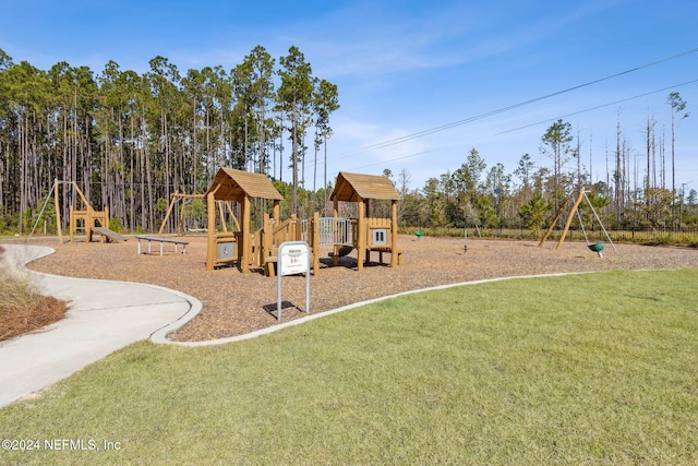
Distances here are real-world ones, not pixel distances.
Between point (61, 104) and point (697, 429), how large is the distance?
144 feet

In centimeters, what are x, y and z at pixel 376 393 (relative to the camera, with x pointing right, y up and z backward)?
(23, -132, -295)

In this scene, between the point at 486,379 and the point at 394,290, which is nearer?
the point at 486,379

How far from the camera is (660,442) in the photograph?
7.43 feet

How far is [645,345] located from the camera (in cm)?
389

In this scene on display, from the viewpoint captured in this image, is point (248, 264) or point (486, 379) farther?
point (248, 264)

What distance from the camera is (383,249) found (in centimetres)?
1145

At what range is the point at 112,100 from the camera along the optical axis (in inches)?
1292

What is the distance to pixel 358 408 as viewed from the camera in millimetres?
2721

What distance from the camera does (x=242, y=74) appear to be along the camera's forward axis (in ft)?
115

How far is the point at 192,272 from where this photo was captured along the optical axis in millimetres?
10016

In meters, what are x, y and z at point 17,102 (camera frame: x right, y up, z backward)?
(-28.34, 11.21, -30.80)

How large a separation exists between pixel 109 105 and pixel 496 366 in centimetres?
4017

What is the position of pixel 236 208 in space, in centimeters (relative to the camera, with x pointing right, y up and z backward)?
(-1354, 288, -4316)

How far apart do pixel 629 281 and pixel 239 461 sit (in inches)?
351

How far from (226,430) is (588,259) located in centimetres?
1354

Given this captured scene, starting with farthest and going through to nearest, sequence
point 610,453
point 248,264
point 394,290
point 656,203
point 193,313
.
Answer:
point 656,203, point 248,264, point 394,290, point 193,313, point 610,453

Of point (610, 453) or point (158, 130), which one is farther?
point (158, 130)

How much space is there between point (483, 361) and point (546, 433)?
1168 mm

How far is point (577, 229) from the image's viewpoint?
89.1ft

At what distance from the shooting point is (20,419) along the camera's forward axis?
2.61 meters

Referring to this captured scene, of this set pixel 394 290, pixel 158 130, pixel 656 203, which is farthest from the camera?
pixel 158 130

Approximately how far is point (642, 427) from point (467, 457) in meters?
1.30
